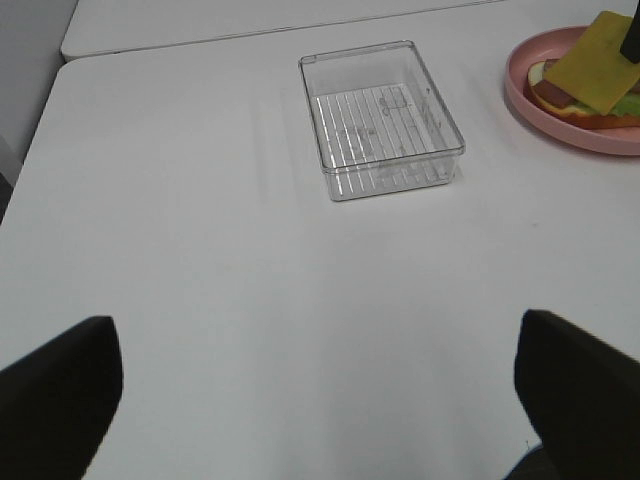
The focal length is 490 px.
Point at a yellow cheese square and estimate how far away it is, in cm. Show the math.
Position in the image: (594, 72)
Edge pixels: (578, 39), (630, 87)
Size in pixels = sqrt((630 - 578)^2 + (87 - 39)^2) = 71 px
Actual size: about 7.1 cm
Distance from the camera = focal length * actual size / size in pixels = 490 * 7.1 / 71 = 49.0 cm
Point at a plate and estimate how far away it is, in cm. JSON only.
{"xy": [552, 44], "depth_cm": 59.7}
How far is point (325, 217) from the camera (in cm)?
47.2
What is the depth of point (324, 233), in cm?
46.0
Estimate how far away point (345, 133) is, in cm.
54.9
